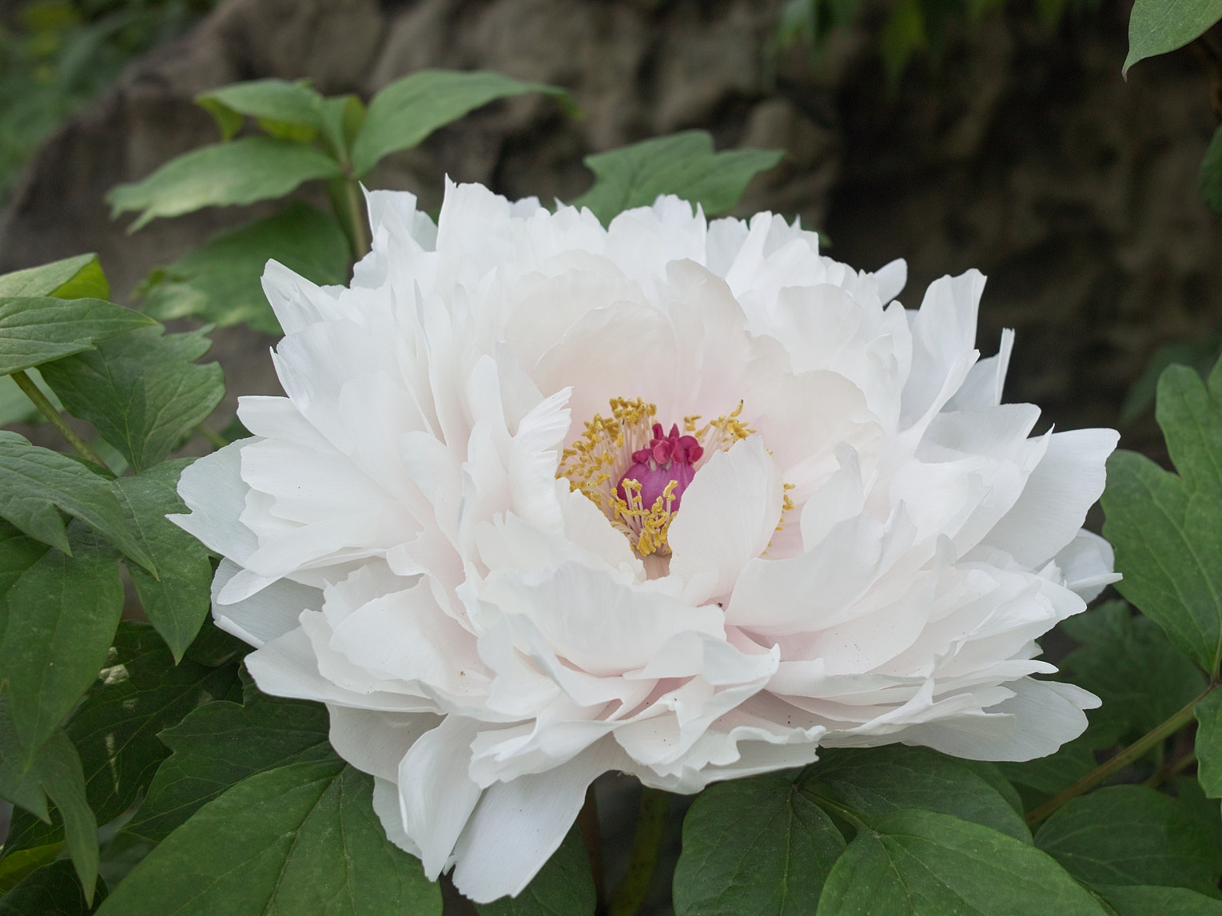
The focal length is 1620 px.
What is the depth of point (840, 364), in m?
0.305
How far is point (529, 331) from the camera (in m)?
0.301
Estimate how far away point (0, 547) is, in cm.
26.1
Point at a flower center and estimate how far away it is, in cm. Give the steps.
Position in the image: (643, 466)
Endpoints: (587, 495), (743, 409)
Apparent size = sqrt((743 - 587)^2 + (495 - 409)^2) = 178 px
Actual size ≈ 3.6 cm
Depth = focal length * actual size / apparent size = 1620 * 3.6 / 178 = 32.8 cm
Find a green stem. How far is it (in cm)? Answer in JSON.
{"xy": [1187, 710], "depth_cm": 31.9}
